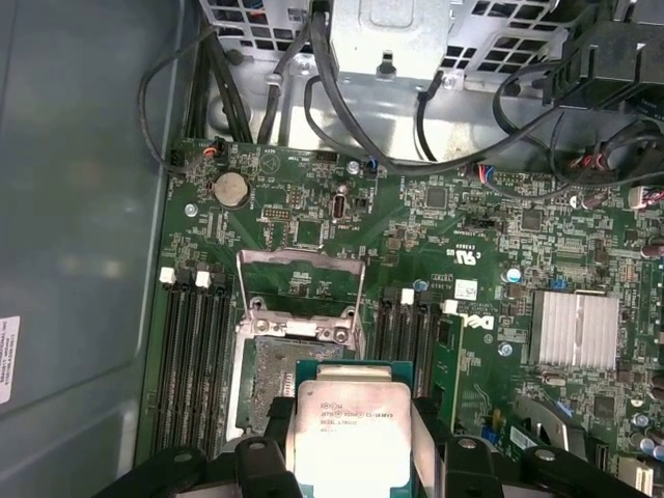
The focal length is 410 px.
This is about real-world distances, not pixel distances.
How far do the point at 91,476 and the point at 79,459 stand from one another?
2.2 centimetres

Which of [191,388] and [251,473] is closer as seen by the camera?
[251,473]

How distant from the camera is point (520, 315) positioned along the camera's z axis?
24.3cm

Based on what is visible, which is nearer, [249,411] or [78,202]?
[78,202]

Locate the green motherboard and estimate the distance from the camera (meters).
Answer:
(312, 198), 0.248 meters

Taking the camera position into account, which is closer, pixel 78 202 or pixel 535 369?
pixel 78 202

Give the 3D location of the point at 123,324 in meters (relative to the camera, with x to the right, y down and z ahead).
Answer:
(-0.110, 0.038, 0.218)

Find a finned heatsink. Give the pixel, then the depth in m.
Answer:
[573,330], 0.231 m

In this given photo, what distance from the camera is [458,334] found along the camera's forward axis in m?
0.21

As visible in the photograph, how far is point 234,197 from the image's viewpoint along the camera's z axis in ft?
0.79

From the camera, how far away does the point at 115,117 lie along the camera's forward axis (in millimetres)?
191

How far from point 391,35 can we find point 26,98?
0.444ft

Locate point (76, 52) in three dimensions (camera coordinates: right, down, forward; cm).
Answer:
(-9.8, -7.8, 15.8)

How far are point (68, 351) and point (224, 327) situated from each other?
8.4 cm

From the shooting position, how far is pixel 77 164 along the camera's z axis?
167 mm

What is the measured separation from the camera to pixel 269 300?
24.5cm

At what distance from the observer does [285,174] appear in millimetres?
249

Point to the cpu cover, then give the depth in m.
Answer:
(302, 256), 0.242 m

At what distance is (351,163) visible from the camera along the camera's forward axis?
247 mm

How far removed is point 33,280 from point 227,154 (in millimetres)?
131
